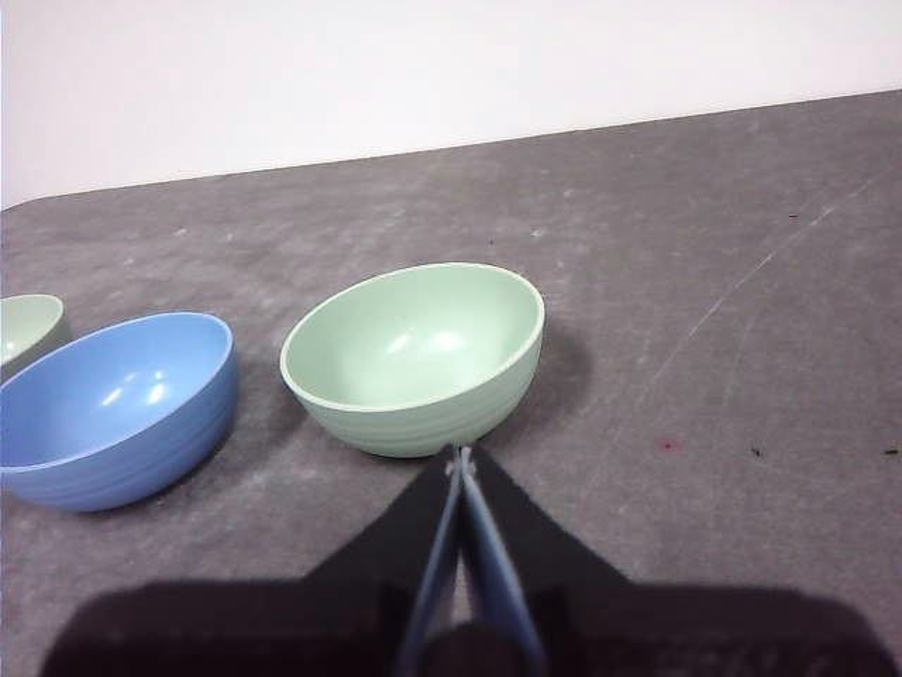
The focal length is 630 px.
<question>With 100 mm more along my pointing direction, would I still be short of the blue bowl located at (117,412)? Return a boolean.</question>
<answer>True</answer>
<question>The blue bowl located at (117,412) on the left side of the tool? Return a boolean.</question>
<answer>True</answer>
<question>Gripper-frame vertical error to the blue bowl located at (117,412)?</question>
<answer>Down 111 mm</answer>
